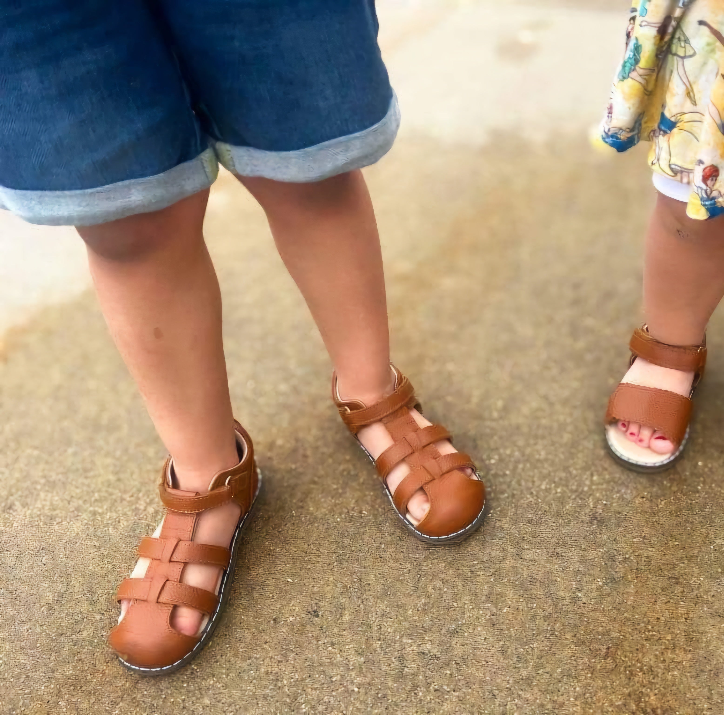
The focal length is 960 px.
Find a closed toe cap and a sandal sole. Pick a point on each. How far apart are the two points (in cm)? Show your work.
Closed toe cap: pixel (149, 637), depth ≈ 63.3 cm
Sandal sole: pixel (219, 608), depth ≈ 66.5 cm
Offset across the image ≈ 4.3 cm
Depth offset = 66.5 − 63.3 = 3.2 cm
Straight-line distance = √(offset across the image² + depth offset²) = √(4.3² + 3.2²) = 5.4 cm
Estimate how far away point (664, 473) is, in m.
0.718
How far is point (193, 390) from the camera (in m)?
0.637
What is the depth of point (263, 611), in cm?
67.1
